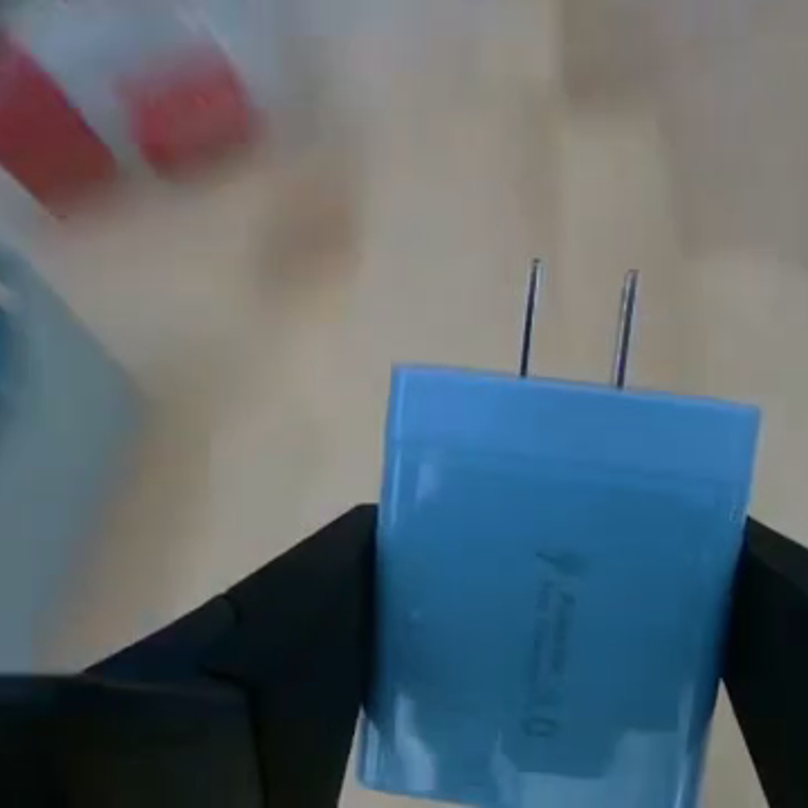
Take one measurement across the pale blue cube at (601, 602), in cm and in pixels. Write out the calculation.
True span ≈ 4.4 cm
Opposite edges: (377, 578), (725, 616)
Span in the image = sqrt((725 - 377)^2 + (616 - 578)^2) = 350 px
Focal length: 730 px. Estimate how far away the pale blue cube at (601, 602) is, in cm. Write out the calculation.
Distance = focal length * true span / span in the image = 730 * 4.4 / 350 = 9.2 cm
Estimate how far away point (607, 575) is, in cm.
9.0
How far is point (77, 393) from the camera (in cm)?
26.9
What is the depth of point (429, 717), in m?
0.093
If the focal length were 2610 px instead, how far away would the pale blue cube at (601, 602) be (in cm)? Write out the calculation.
Distance = focal length * true span / span in the image = 2610 * 4.4 / 350 = 32.8 cm
